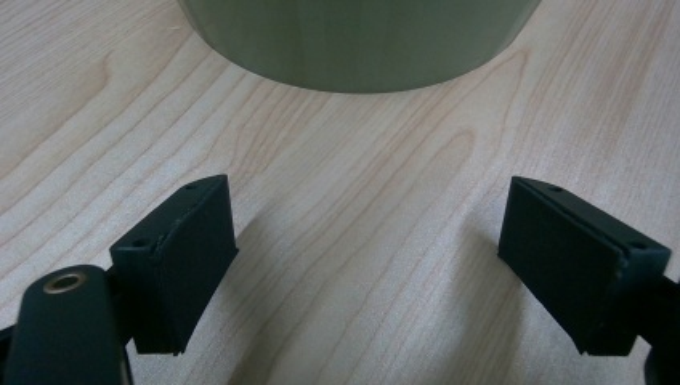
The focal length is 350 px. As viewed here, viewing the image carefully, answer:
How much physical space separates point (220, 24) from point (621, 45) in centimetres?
15.5

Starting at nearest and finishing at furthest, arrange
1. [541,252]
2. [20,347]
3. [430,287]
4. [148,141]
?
[20,347]
[541,252]
[430,287]
[148,141]

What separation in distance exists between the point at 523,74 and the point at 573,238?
3.52 inches

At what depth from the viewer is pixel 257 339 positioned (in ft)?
0.30

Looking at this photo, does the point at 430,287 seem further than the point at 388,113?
No

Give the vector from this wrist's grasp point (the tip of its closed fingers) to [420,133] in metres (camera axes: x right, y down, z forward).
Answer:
(0.018, -0.028, 0.006)

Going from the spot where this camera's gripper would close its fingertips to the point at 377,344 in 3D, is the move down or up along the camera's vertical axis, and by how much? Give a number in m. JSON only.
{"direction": "down", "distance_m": 0.032}

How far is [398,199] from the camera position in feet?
0.36

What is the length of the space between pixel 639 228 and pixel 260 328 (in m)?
0.12

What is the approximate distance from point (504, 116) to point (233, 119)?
0.315 feet

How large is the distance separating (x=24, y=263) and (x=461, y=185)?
13.2 centimetres

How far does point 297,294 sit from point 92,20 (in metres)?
0.15

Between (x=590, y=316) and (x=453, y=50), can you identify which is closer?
(x=590, y=316)

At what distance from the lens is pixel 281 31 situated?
0.11m

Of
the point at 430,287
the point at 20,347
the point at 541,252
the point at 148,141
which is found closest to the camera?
the point at 20,347

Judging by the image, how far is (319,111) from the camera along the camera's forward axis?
12.4 cm

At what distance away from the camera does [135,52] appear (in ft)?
0.45

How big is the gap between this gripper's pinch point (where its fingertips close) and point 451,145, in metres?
0.04

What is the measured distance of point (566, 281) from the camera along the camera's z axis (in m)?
0.07

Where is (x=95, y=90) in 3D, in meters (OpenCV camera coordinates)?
(-0.091, -0.038, 0.129)

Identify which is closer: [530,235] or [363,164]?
[530,235]

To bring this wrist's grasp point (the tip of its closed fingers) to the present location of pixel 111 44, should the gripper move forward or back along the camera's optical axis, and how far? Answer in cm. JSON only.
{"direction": "forward", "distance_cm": 2.6}

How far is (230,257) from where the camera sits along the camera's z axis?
0.10m

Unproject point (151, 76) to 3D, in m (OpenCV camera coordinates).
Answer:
(-0.072, -0.044, 0.132)

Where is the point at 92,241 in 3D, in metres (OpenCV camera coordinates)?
(-0.074, 0.014, 0.103)

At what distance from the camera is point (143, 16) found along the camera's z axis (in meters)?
0.15

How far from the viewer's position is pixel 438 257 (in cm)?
10.1
